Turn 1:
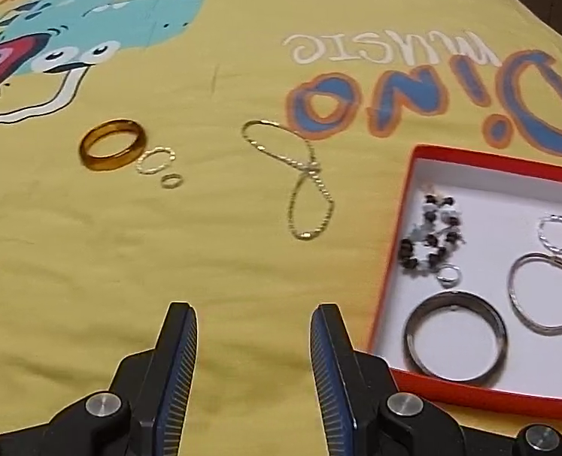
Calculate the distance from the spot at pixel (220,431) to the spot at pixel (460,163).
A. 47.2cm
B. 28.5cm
B.
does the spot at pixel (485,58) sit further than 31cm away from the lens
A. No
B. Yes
B.
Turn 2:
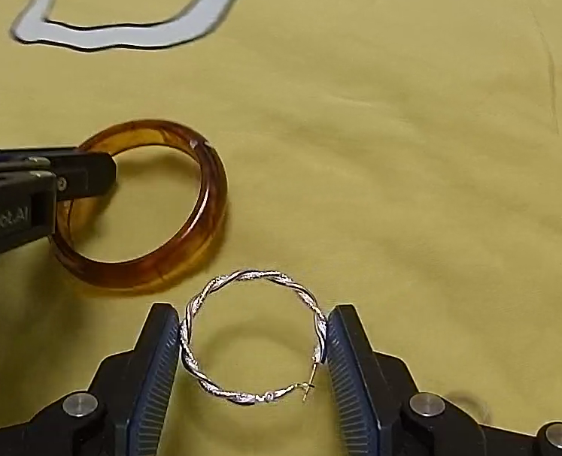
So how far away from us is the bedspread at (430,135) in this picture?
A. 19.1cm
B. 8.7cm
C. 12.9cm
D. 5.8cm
A.
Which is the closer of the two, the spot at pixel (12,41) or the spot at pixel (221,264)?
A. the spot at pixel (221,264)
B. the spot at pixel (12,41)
A.
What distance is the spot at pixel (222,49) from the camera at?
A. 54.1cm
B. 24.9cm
B.
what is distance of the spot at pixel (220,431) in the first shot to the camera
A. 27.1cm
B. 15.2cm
A.
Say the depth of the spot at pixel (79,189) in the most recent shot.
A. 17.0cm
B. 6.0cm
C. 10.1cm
A.
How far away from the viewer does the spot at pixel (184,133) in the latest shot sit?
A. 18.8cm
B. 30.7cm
A.
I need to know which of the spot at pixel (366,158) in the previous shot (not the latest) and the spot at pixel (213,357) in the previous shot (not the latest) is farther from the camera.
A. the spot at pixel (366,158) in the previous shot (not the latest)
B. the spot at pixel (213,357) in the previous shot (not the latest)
A.
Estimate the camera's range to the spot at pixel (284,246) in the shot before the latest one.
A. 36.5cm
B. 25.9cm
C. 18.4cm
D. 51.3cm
A.
